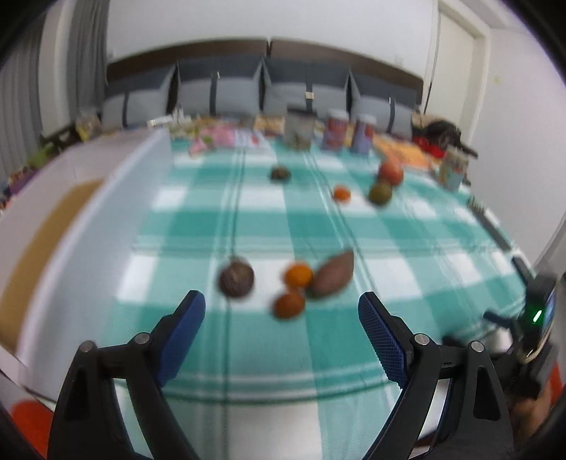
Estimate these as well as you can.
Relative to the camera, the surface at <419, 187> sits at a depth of 50.0cm.
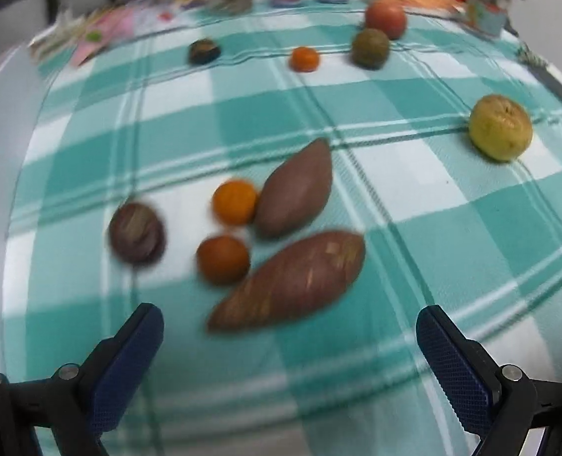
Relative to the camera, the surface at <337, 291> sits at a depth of 14.8cm.
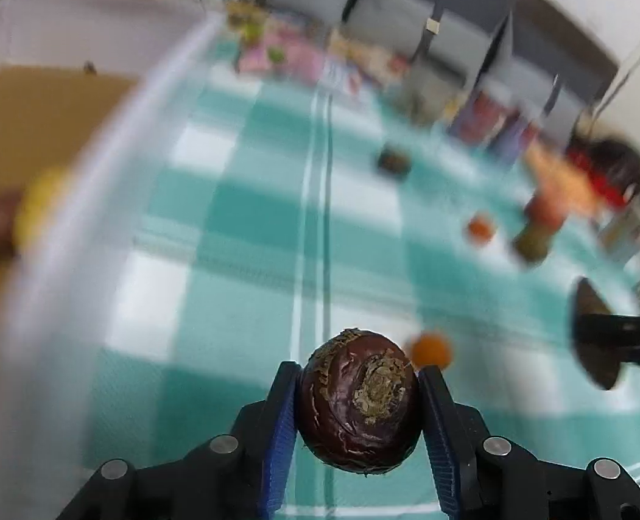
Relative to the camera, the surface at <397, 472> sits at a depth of 20.3cm.
